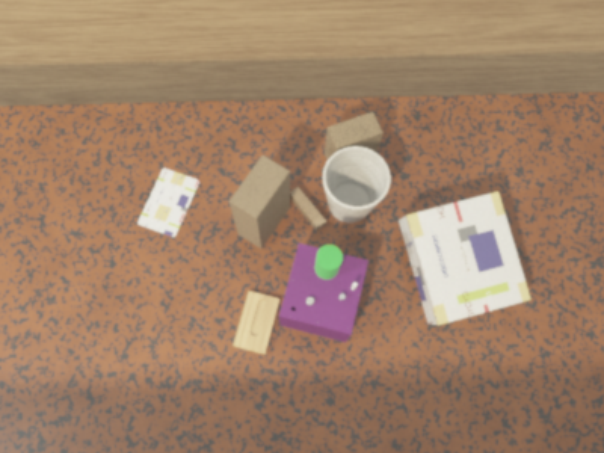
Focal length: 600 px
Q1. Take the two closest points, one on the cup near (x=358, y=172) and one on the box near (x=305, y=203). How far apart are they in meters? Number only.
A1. 0.014

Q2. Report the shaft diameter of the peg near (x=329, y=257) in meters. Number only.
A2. 0.028

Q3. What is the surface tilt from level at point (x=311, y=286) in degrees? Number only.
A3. 0

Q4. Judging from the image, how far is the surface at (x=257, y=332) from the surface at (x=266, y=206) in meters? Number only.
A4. 0.171

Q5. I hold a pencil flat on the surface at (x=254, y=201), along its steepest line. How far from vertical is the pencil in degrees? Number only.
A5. 89

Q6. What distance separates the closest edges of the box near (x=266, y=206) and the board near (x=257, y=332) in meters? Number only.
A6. 0.059

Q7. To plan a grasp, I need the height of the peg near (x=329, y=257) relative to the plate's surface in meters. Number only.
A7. 0.047

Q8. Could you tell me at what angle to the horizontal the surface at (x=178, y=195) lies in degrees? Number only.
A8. 0

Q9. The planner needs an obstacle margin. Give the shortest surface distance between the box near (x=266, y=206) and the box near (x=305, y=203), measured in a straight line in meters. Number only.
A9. 0.009

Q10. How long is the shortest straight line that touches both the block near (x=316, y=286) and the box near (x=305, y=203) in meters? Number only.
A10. 0.042

